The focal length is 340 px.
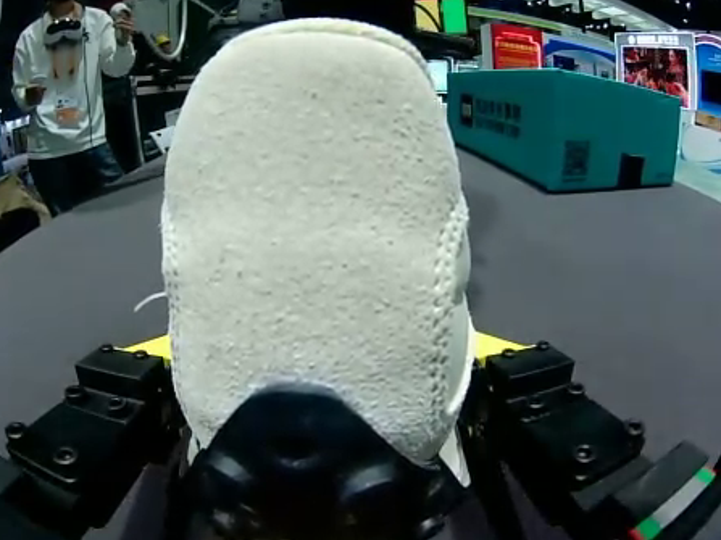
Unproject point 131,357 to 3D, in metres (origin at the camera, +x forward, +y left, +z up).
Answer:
(0.073, 0.058, -0.026)

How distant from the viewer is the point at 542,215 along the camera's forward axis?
11.55 inches

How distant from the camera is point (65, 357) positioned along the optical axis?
12.8 cm

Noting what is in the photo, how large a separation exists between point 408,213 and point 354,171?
0.012 m

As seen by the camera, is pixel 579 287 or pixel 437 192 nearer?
pixel 437 192

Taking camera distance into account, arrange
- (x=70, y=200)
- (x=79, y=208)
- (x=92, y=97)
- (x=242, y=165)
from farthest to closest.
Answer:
(x=70, y=200), (x=92, y=97), (x=79, y=208), (x=242, y=165)

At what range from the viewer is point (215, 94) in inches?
2.17

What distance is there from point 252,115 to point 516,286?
0.616 ft

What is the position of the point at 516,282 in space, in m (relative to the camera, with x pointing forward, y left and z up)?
(0.201, -0.099, -0.011)

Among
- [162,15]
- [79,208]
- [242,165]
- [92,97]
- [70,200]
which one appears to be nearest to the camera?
[242,165]

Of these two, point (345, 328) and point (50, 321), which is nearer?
point (345, 328)

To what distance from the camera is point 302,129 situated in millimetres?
57

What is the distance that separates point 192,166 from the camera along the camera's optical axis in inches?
2.25

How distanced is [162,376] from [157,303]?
0.426 ft

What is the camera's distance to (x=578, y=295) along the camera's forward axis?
0.181m

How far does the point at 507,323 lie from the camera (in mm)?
168

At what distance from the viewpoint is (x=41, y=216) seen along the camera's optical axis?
49.37 inches

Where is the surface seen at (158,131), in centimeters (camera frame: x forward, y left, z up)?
(169.6, 122.9, 81.0)

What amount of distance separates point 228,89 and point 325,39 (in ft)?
0.071

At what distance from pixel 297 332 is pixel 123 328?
0.159m

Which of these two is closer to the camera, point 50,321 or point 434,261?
point 434,261

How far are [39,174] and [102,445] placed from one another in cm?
148.4

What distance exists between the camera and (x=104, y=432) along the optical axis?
48mm
